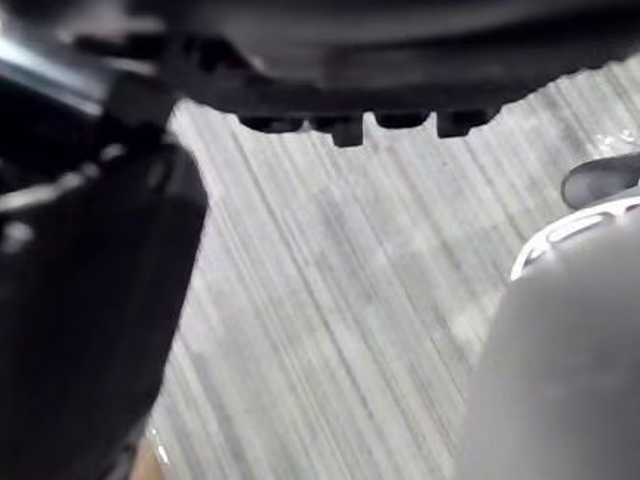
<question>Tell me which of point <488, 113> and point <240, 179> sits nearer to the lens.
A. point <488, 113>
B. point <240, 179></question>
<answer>A</answer>
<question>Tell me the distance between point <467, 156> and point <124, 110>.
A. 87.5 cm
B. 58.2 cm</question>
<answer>B</answer>
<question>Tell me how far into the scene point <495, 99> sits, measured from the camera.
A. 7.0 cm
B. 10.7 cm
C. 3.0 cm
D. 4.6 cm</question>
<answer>A</answer>
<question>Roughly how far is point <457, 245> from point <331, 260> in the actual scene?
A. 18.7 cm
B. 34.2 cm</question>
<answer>A</answer>
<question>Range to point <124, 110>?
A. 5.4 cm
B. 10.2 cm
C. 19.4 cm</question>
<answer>A</answer>
